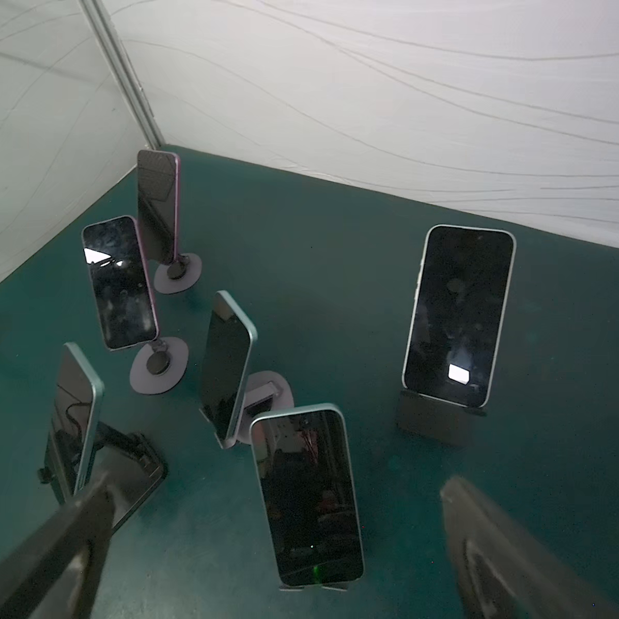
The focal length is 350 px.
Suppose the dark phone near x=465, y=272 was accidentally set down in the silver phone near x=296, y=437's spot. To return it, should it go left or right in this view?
right

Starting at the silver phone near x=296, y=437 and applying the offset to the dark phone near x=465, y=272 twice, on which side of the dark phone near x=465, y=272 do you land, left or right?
right

